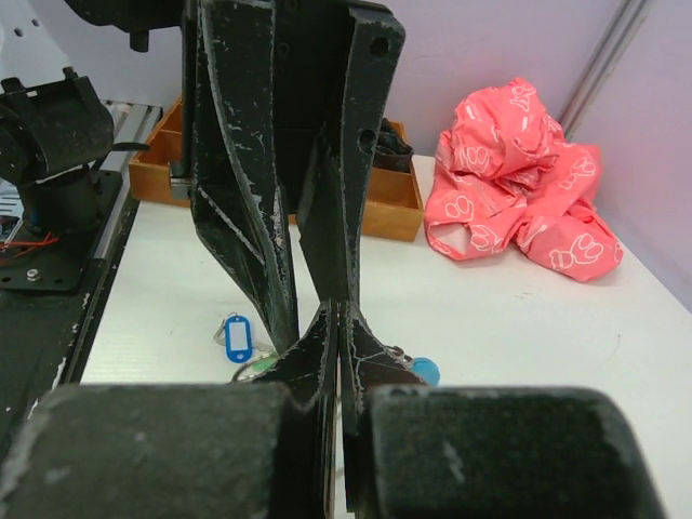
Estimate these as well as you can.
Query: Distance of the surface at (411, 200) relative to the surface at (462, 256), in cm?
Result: approx 10.5 cm
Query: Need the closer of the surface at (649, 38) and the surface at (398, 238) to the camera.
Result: The surface at (398, 238) is in front.
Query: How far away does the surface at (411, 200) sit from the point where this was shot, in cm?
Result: Looks like 56.7 cm.
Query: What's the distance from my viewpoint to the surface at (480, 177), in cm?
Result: Estimated at 61.7 cm.
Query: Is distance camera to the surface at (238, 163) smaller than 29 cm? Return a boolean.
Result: True
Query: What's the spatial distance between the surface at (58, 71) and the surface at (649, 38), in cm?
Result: ~78.0 cm
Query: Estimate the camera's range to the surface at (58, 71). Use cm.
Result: It's about 33.9 cm away.
